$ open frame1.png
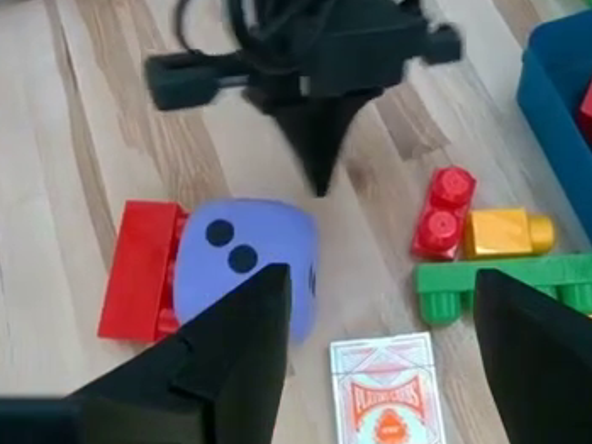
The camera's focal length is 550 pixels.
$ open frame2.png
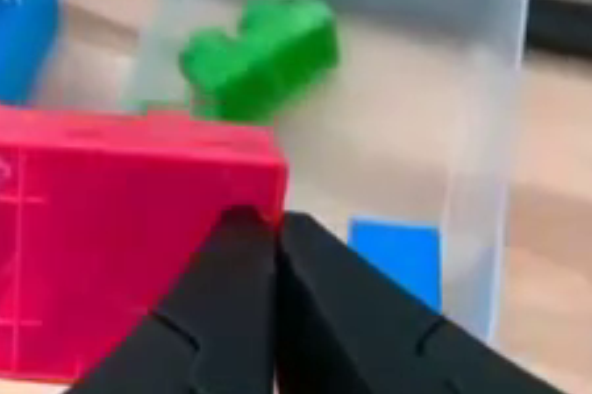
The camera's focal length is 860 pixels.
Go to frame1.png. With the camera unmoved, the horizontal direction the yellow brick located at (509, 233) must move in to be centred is left.
